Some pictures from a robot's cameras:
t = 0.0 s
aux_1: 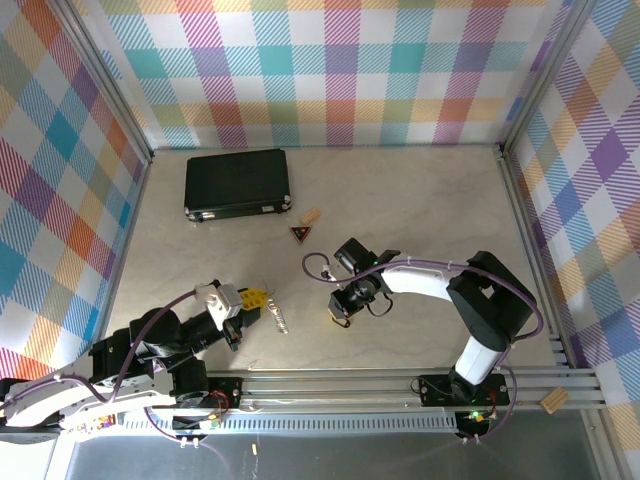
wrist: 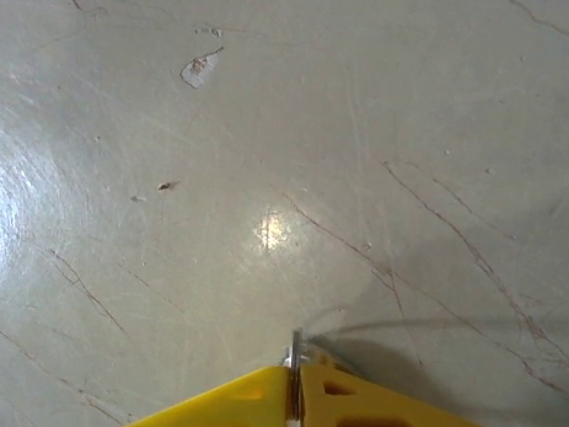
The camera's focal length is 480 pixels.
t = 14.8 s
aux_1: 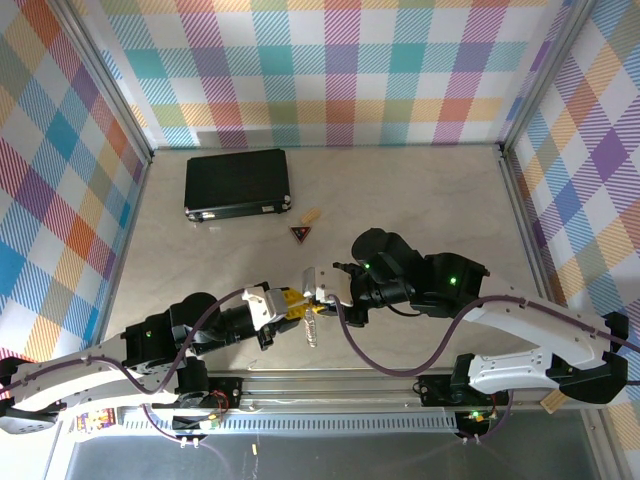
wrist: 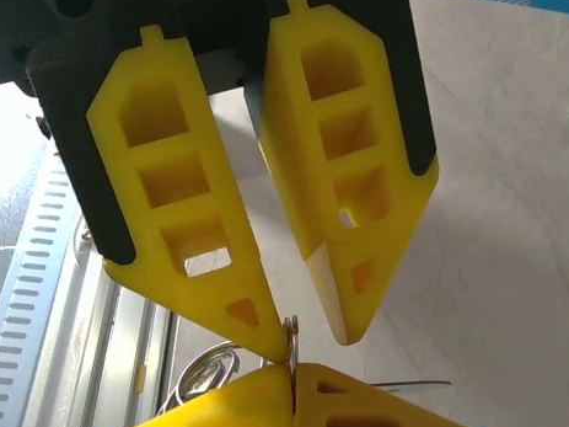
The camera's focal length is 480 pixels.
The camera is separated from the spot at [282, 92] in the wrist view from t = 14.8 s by 9.3 cm.
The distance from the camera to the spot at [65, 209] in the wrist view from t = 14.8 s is 41.0 cm.
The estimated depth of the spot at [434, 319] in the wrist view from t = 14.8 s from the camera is 41.9 cm.
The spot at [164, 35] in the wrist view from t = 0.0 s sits 10.3 cm from the camera.
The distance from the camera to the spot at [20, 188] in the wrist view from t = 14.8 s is 41.2 cm.
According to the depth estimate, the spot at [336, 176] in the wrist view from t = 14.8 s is 9.0 cm from the camera.
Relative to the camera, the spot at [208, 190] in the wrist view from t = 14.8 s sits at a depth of 9.0 cm.
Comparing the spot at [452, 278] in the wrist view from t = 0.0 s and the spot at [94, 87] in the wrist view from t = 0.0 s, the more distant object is the spot at [94, 87] in the wrist view from t = 0.0 s.
